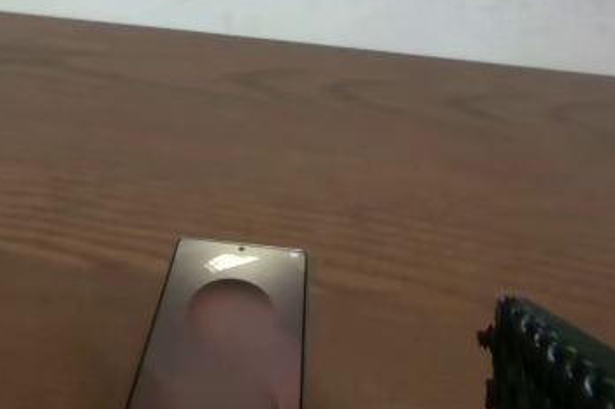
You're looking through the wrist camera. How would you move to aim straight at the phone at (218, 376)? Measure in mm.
Jog 12 millimeters left and 156 millimeters down.
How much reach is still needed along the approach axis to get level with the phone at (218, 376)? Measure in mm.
121 millimeters forward.
